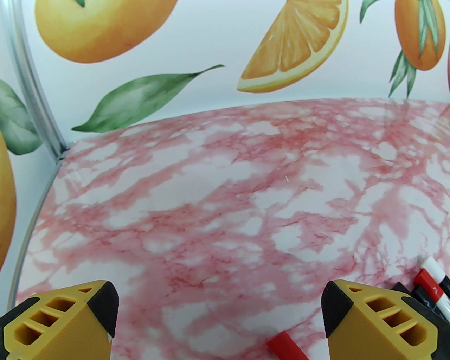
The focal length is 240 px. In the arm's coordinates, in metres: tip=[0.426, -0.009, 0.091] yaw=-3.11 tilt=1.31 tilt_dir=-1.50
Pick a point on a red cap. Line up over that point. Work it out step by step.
Red cap: pixel (285, 348)
Spot straight below the gripper: (223, 329)
Error right in the picture ~ 0.041 m
Error up in the picture ~ -0.022 m
Picture right, in the arm's axes = (cos(yaw), sin(yaw)) = (cos(-3.11), sin(-3.11)) = (-1.000, -0.032)
Picture up, in the arm's axes = (-sin(yaw), cos(yaw)) = (0.032, -1.000)
Move = error right * picture right + error up * picture up = 0.041 * (-1.000, -0.032) + (-0.022) * (0.032, -1.000) = (-0.042, 0.021) m
New position = tip + move = (0.426, -0.009) + (-0.042, 0.021) = (0.384, 0.012) m
Distance to move = sqrt((-0.042)**2 + 0.021**2) = 0.047 m
Lined up to begin with (within 0.02 m)? 0.047 >= 0.02, so no
